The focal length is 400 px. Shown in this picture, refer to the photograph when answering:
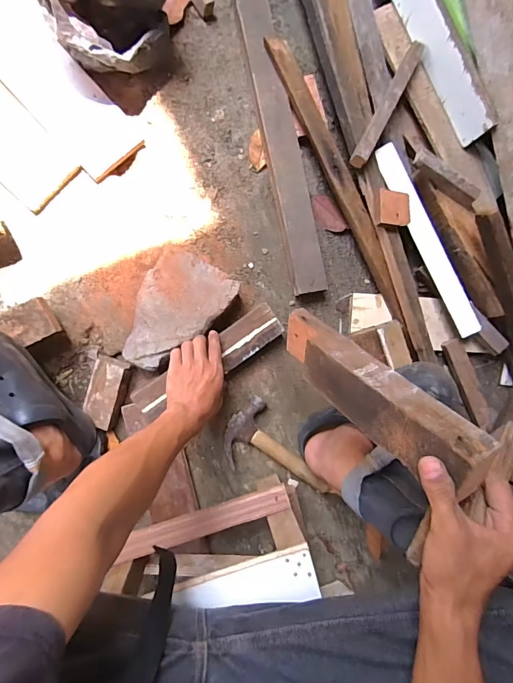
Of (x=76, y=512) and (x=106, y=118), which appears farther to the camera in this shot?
(x=106, y=118)

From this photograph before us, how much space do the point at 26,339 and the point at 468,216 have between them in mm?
735

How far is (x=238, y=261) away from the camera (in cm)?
71.4

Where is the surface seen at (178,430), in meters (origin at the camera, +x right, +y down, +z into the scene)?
(-0.097, 0.110, 0.486)

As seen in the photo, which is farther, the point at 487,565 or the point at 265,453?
the point at 265,453

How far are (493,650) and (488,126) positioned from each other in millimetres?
702

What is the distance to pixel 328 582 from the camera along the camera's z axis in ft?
2.386

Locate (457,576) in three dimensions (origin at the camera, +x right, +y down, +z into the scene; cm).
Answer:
(15.7, 18.4, 30.5)

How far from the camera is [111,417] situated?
66.8 centimetres

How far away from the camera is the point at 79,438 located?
24.93 inches

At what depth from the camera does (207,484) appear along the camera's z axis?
0.707 m

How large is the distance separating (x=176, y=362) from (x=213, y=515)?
0.807ft

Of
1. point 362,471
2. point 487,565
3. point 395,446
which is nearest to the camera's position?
point 487,565

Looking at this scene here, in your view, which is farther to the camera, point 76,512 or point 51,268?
point 51,268

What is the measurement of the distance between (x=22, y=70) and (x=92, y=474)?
27.24 inches

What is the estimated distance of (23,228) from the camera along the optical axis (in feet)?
2.192

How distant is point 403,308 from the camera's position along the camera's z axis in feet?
2.221

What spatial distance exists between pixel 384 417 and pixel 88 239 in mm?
590

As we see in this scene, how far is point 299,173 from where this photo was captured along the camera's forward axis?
682 mm

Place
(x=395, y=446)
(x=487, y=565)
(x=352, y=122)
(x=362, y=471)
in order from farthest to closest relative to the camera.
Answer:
(x=352, y=122)
(x=362, y=471)
(x=395, y=446)
(x=487, y=565)

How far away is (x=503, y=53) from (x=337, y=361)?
58.8 cm

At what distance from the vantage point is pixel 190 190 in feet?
2.323

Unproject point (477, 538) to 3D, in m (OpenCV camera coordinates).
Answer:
(0.176, 0.157, 0.311)
